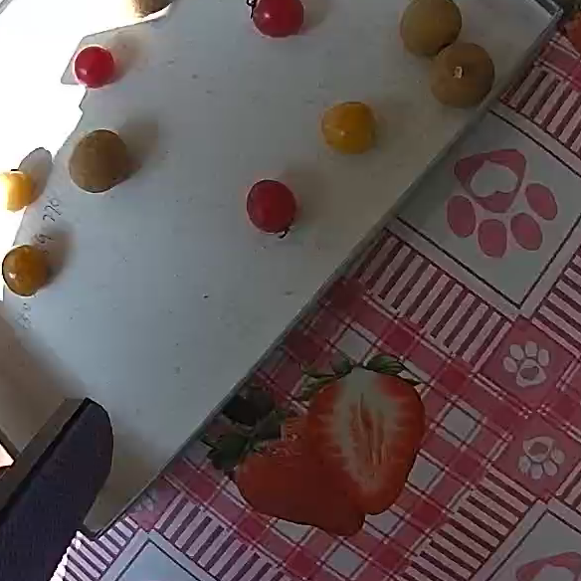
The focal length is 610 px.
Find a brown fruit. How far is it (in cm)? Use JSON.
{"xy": [433, 18], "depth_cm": 24.3}
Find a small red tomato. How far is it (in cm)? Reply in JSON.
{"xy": [279, 9], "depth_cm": 25.0}
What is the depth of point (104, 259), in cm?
25.6
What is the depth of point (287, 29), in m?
0.256
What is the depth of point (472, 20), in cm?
26.2
